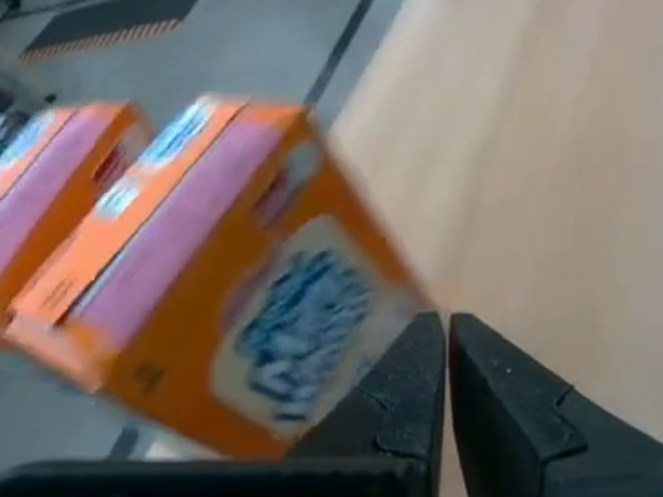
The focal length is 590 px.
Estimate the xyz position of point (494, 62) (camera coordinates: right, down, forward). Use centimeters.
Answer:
(8.4, -9.6, 29.4)

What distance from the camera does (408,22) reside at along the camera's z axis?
0.350 meters

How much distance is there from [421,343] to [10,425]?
6.624 feet

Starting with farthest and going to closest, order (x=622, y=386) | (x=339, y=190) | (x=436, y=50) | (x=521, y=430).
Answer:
(x=436, y=50)
(x=622, y=386)
(x=339, y=190)
(x=521, y=430)

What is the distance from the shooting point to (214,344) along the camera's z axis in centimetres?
12.6

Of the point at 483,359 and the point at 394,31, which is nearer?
the point at 483,359

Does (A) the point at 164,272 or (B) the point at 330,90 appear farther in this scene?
(B) the point at 330,90

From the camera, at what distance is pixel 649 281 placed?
193 millimetres

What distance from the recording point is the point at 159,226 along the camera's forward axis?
0.122m

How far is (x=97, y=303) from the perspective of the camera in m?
0.116

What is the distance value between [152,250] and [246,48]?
256.9 centimetres

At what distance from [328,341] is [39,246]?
77 mm

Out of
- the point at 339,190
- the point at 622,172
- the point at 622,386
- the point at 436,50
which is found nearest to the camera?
the point at 339,190

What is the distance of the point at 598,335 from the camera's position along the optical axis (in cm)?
19.1

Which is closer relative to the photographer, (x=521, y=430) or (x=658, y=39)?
(x=521, y=430)

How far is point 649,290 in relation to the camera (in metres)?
0.191

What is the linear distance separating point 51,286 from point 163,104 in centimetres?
259.5

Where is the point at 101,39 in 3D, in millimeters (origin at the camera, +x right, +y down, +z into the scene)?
(-1245, -1142, 3310)

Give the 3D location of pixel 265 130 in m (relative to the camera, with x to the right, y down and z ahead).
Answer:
(-0.014, -0.026, 0.132)

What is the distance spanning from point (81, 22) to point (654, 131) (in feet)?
12.831

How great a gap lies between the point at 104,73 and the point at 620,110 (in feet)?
10.312

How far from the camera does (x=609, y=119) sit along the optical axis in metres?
0.239

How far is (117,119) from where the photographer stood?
174 millimetres
